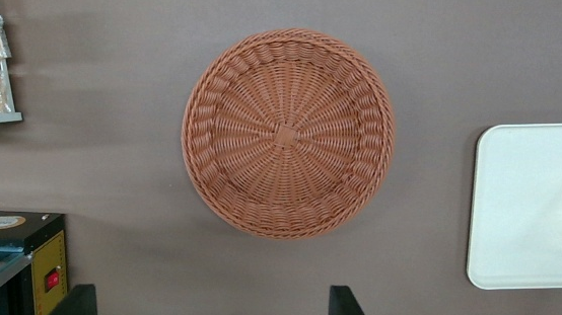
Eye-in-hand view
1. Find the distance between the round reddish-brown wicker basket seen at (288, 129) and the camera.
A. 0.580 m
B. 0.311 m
A. 0.580 m
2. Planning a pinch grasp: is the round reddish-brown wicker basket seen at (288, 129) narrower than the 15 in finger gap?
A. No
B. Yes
B. Yes
